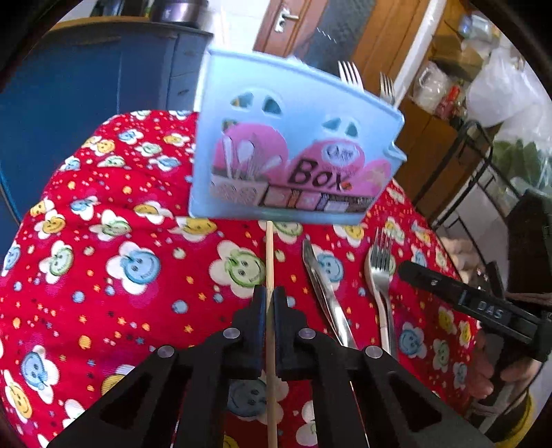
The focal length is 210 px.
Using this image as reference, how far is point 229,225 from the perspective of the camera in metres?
0.168

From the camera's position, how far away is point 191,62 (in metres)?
0.798

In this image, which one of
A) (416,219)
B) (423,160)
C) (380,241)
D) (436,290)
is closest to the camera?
(436,290)

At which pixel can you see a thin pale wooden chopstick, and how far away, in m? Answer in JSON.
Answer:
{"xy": [269, 262], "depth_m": 0.140}

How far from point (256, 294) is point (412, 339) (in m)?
0.158

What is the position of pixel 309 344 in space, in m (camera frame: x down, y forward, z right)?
(0.040, 0.072, 0.014)

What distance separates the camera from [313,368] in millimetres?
64

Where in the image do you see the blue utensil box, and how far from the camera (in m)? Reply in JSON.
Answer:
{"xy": [293, 165], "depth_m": 0.146}

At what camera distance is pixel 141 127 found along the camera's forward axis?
0.255m

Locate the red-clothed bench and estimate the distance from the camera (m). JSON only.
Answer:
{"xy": [114, 276], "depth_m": 0.110}

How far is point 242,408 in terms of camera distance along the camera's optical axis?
90mm

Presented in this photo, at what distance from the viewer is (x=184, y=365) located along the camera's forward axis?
6.2cm

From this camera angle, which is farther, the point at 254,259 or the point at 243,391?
the point at 254,259

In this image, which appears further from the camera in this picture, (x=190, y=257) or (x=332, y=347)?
(x=190, y=257)

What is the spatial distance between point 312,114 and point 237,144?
2.05 inches

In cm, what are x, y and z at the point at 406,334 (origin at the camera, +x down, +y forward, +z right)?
(8.9, 15.1, 12.3)

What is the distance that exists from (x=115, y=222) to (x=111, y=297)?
0.075 metres

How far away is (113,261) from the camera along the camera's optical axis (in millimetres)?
116

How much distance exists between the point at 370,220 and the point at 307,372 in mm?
237

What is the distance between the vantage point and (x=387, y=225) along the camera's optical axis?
0.261 m
